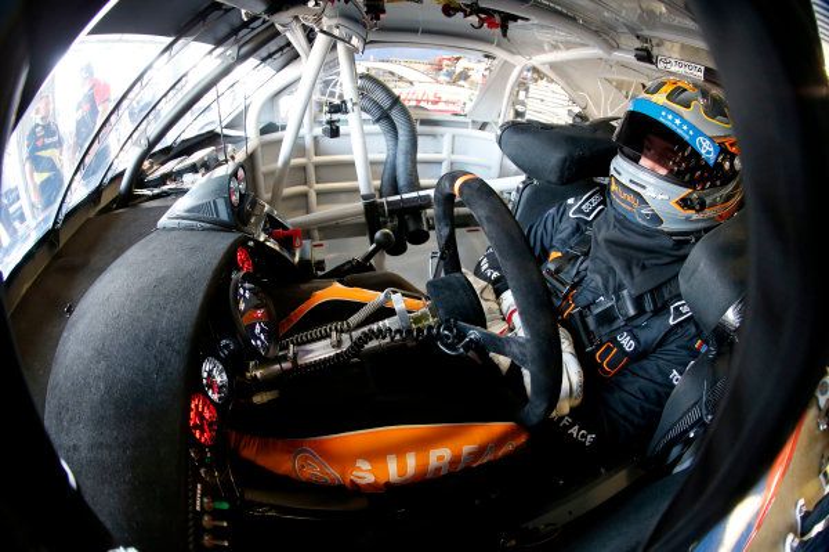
the racing helmet width (millimeters):
237
the steering wheel length (millimeters):
339
the driver located at 633,264 → the racing helmet located at 676,159 length (millimeters):
213
the driver located at 633,264 z-depth (millimeters):
1132
